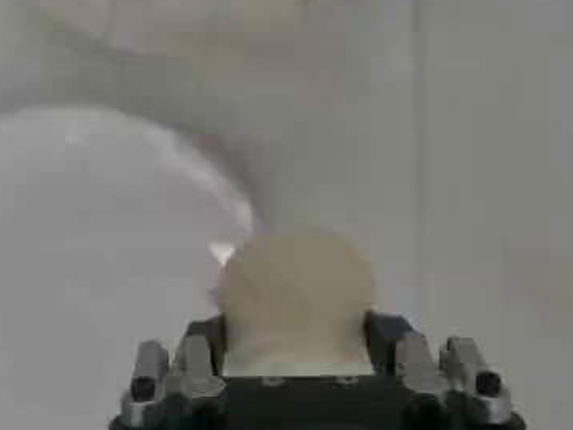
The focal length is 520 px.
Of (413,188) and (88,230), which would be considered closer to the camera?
(88,230)

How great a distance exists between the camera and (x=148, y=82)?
0.42 metres

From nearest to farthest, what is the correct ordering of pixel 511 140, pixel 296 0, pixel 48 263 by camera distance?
pixel 296 0 → pixel 48 263 → pixel 511 140

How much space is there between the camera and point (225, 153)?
453mm

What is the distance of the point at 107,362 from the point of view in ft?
1.31

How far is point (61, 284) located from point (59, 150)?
0.10 metres

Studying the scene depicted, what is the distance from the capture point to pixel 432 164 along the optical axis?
552 millimetres

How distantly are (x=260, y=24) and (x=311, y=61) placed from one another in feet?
0.79

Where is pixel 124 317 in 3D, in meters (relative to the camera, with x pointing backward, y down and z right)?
(-0.405, 0.080, -0.127)

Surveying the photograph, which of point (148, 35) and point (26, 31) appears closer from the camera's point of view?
point (148, 35)

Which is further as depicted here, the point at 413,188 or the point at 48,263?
the point at 413,188

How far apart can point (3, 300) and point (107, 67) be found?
19.3cm

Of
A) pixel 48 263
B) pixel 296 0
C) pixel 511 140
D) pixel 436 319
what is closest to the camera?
pixel 296 0

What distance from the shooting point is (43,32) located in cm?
38.7

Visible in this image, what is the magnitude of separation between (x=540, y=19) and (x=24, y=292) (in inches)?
25.58

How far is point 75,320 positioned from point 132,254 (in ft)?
0.21

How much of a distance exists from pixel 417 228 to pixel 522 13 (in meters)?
0.31

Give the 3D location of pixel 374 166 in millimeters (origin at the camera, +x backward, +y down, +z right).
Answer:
(-528, -49, 89)

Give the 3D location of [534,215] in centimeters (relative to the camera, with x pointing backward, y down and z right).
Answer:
(-59.9, 0.1, 28.3)

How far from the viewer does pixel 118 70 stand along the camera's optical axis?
0.41 metres

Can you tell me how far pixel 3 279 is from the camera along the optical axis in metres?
0.36

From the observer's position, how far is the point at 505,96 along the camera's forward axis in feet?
2.00

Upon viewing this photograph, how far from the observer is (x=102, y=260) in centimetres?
39.7
